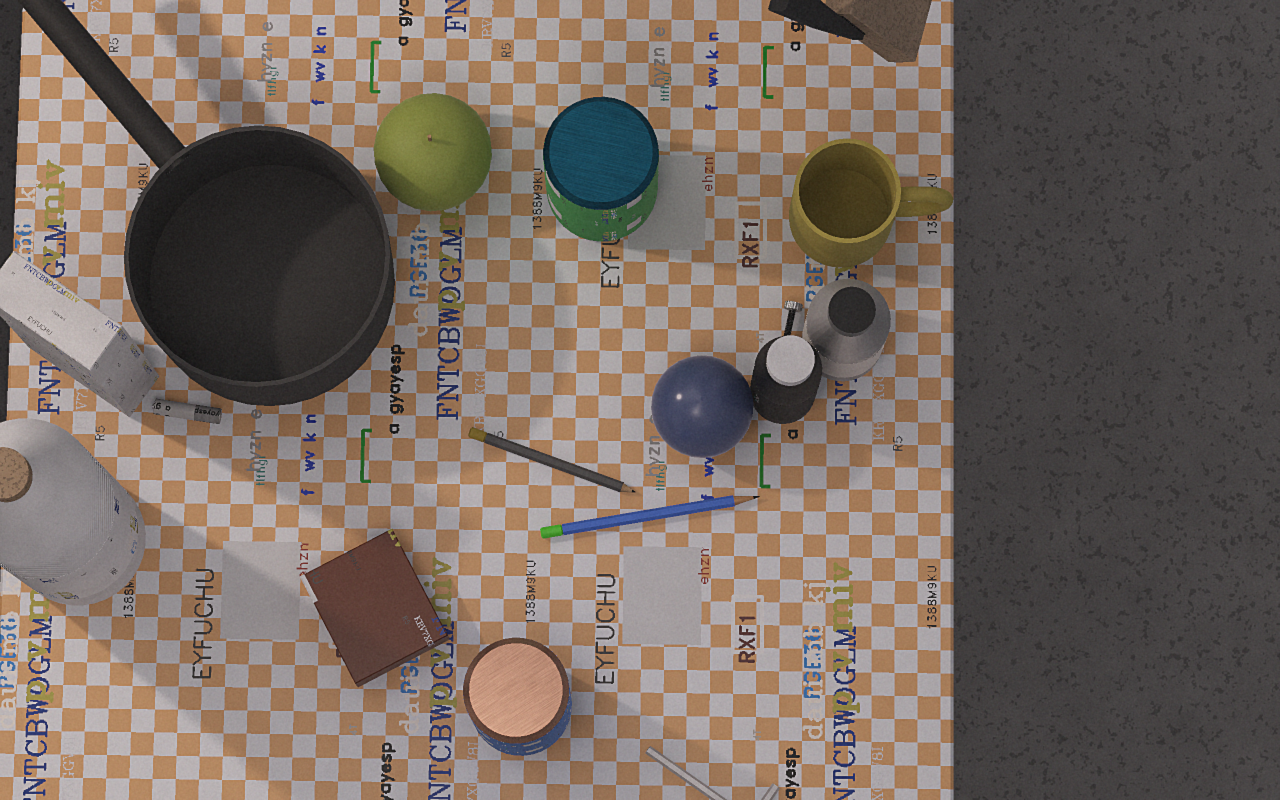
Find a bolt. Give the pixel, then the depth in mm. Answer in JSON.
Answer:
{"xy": [791, 315], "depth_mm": 2531}

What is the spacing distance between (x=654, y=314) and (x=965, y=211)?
836 millimetres

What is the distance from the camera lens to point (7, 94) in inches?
131.34

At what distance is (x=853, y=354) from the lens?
244.9 cm

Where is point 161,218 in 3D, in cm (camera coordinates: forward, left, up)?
(252.2, 31.5, 11.9)

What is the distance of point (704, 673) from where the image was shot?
2.501 meters

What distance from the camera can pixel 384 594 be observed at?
248.1 cm

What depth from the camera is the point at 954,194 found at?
10.908 feet

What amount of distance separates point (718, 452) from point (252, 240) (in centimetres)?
34.3

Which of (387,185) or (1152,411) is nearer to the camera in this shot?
(387,185)

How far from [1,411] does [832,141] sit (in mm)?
1074

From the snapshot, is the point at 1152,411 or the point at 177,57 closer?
the point at 177,57

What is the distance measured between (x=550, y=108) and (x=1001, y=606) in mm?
880

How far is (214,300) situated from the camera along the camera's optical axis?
2.535 m

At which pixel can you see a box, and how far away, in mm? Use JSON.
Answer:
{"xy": [374, 608], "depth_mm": 2479}

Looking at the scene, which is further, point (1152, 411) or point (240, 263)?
point (1152, 411)

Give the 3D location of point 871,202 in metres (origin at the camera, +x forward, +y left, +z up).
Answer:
(2.547, -0.154, 0.131)

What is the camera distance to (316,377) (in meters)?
2.457

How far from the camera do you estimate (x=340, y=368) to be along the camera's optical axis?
2478 mm
